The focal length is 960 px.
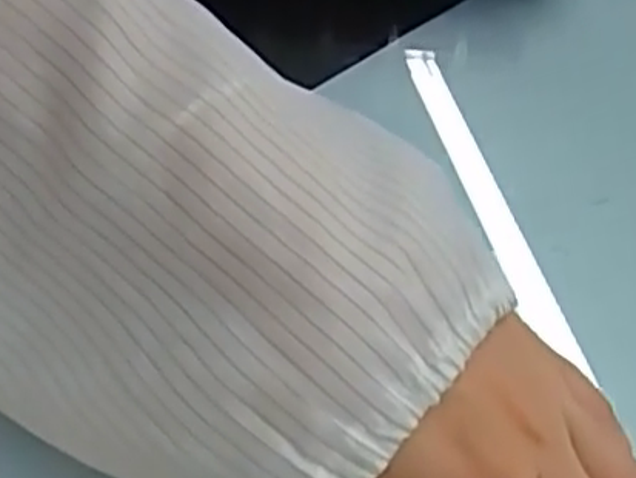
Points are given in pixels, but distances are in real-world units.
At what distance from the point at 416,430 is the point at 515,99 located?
11.61 inches

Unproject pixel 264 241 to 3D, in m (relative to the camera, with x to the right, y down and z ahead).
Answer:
(-0.014, 0.000, 0.252)

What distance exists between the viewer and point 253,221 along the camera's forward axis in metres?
0.252

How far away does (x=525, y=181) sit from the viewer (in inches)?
22.11

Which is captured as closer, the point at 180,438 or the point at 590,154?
the point at 180,438

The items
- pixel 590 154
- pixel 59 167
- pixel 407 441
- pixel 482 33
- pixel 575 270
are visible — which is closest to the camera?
pixel 407 441

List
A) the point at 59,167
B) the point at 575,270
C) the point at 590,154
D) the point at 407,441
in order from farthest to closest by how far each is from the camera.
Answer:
the point at 575,270 → the point at 590,154 → the point at 59,167 → the point at 407,441

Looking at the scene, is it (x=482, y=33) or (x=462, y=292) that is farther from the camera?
(x=482, y=33)

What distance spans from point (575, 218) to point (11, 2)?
395 millimetres

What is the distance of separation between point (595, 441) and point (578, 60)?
250 millimetres

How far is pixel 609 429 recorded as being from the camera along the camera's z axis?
28.2 cm

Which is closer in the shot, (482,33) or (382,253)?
(382,253)

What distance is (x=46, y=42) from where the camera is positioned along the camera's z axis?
272mm

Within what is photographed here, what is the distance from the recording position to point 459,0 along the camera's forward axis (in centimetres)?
43.1

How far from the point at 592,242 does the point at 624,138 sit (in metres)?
0.090

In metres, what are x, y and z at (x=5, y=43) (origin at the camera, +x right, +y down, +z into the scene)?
(-0.090, -0.056, 0.272)

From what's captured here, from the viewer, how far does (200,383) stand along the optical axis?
257 mm

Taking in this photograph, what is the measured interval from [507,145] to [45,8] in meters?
0.325

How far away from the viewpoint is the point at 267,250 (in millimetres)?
252

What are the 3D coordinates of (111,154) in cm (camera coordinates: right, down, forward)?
(-5.8, -2.4, 26.7)

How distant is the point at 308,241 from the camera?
251 mm

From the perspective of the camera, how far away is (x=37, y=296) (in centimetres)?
27.9
